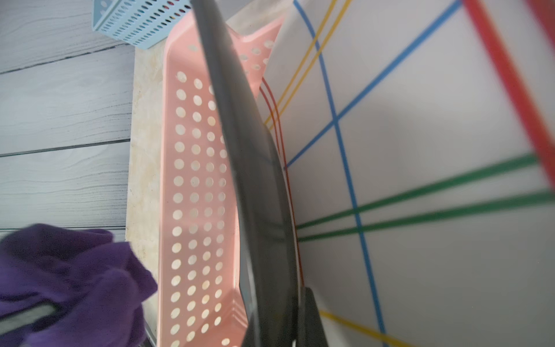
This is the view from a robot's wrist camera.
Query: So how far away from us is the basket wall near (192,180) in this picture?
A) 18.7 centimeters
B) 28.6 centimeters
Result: A)
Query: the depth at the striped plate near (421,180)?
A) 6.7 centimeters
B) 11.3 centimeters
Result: A)
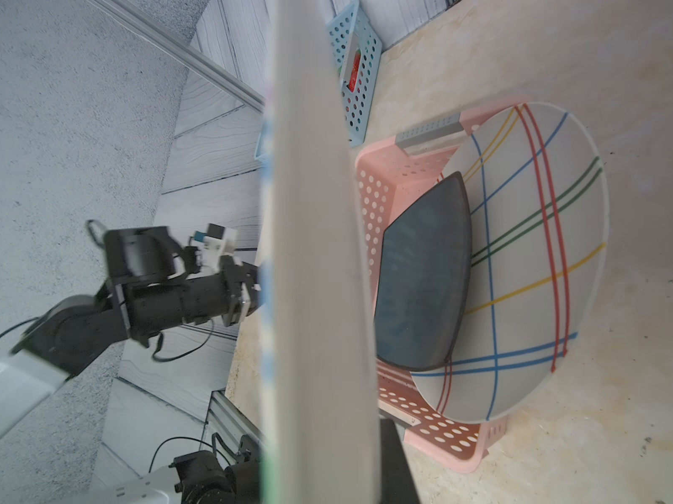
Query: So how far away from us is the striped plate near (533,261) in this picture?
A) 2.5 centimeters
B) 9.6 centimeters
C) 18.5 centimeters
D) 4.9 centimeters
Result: C)
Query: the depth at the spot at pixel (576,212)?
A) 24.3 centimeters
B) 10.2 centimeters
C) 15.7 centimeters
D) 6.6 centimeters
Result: C)
